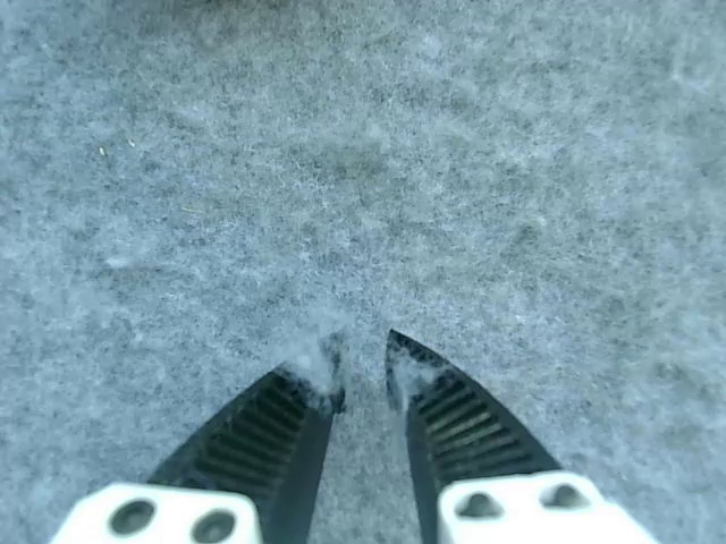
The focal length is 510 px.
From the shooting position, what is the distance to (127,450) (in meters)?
0.14

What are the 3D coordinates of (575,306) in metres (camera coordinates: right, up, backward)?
(0.055, -0.009, -0.131)

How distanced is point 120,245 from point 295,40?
7.4 cm

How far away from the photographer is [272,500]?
0.265ft

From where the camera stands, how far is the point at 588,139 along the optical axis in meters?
0.13

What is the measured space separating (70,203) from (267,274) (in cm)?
5.8

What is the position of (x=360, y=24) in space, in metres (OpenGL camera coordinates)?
(0.000, 0.067, -0.140)

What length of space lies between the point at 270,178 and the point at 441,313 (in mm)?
58

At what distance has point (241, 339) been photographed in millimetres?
136

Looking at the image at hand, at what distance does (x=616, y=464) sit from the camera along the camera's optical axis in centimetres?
12.8

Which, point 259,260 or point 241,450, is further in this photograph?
point 259,260

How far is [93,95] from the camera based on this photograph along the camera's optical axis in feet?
0.47

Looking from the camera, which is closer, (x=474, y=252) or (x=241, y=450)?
(x=241, y=450)

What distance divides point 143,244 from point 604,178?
123mm

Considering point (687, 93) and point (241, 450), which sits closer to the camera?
point (241, 450)

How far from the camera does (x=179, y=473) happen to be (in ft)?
0.27

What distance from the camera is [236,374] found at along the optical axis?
135mm

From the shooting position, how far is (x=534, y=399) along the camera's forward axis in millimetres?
130

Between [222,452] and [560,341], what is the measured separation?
0.285 ft

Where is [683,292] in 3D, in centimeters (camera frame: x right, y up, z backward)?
(8.1, -0.6, -13.0)

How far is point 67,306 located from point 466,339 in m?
0.11
